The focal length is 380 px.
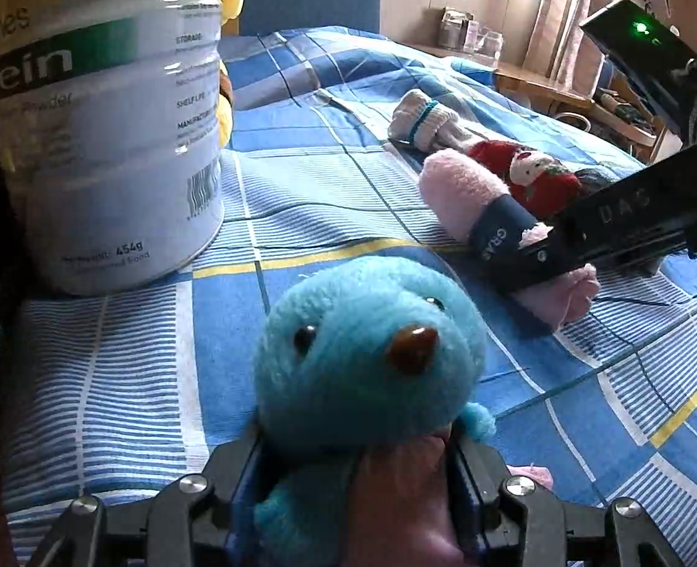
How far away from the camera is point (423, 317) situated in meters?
0.08

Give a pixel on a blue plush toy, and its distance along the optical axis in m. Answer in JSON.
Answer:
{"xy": [358, 363], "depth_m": 0.078}

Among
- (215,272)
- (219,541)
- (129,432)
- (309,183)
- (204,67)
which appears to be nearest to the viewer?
(219,541)

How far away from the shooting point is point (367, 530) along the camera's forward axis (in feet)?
0.25

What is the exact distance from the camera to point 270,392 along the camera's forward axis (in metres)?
0.09

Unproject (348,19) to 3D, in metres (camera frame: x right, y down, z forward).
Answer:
(-0.003, -0.678, 0.799)

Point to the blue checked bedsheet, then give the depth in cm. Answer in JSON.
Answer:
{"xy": [123, 407], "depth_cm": 11.3}

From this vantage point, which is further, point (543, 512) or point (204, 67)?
point (204, 67)

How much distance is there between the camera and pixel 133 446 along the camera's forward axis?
0.10m

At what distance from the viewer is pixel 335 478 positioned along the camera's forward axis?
0.08 meters

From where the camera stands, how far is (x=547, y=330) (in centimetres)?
17.2

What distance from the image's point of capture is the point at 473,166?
20.9 cm

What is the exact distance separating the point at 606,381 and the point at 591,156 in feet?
1.47

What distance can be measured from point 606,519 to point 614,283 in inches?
8.22

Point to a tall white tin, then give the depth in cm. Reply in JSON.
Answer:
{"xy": [111, 128], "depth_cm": 11.7}

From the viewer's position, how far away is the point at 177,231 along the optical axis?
0.552 feet

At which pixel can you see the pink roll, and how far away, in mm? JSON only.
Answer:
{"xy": [462, 190], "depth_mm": 202}

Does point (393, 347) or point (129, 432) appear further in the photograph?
point (129, 432)

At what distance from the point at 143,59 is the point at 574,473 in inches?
8.80

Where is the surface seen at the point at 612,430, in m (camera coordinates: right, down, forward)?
(0.115, 0.061, 0.126)

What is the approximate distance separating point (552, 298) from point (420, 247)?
8.0cm
